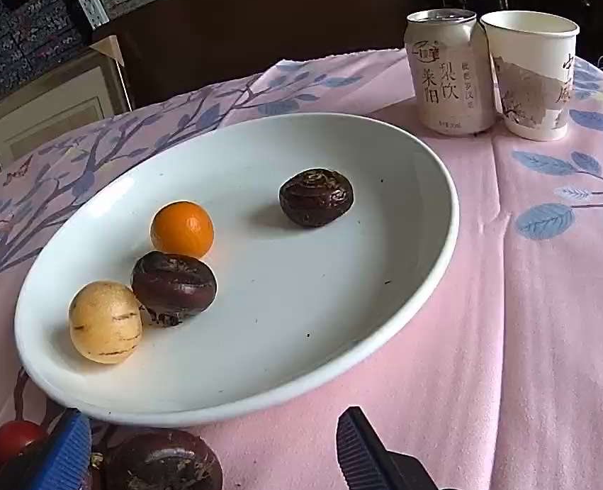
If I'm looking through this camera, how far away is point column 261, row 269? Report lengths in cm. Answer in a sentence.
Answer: Seen from the camera, point column 261, row 269 lies at a depth of 23.7 centimeters.
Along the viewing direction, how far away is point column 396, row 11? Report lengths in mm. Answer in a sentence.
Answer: Relative to the camera, point column 396, row 11 sits at a depth of 950 millimeters.
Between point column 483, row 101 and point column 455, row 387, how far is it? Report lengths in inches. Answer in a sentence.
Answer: In the real scene, point column 455, row 387 and point column 483, row 101 are separated by 8.9 inches, point to point.
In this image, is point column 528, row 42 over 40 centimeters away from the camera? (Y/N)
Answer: N
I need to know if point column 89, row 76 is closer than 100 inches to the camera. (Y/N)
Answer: Y
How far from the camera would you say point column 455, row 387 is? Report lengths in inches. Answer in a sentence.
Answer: From the lens, point column 455, row 387 is about 6.3 inches away.
